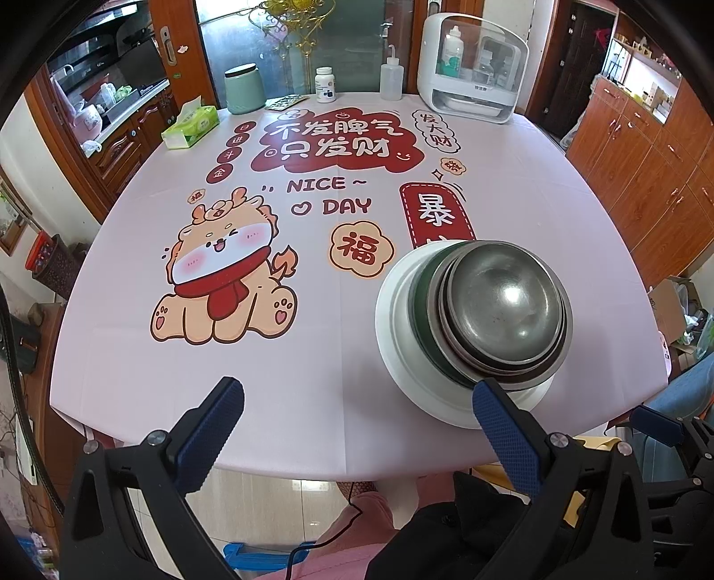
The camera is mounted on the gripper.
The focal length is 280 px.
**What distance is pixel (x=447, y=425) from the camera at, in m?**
That's 0.243 metres.

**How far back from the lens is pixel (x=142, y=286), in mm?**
319 millimetres.

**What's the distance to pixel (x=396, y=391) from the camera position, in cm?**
I'd say 26.1 centimetres.

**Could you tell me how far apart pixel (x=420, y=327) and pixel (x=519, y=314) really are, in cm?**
The distance is about 9.7 centimetres.

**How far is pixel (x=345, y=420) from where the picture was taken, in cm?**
24.8 centimetres.

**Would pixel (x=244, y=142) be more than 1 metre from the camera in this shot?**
No

